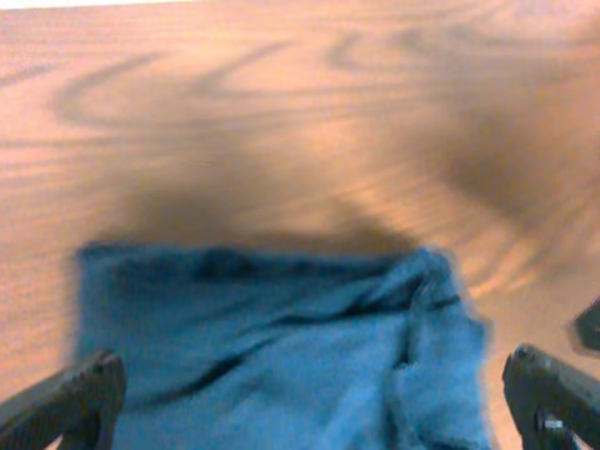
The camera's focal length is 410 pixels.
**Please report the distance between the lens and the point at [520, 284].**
34.8 centimeters

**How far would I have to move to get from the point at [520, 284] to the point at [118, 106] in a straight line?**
36.8 centimeters

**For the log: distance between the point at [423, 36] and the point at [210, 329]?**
38.1 centimeters

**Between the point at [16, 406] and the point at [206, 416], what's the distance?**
18.1 centimeters

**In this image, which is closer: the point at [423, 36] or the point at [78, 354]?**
the point at [78, 354]

